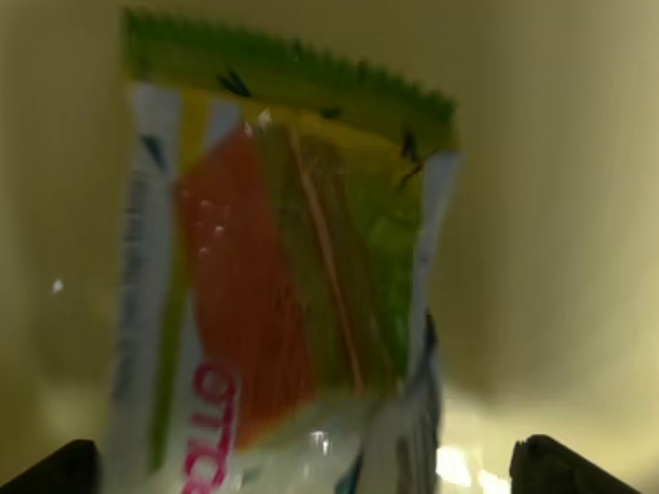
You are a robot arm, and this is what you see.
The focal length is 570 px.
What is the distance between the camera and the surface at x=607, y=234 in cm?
About 9.8 centimetres from the camera.
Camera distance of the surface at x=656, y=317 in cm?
About 10.2 centimetres from the camera.
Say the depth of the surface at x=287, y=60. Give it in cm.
It's about 9.0 centimetres away.
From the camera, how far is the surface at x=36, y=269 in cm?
It's roughly 9.4 centimetres from the lens.
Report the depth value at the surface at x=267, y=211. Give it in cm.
8.9 centimetres.
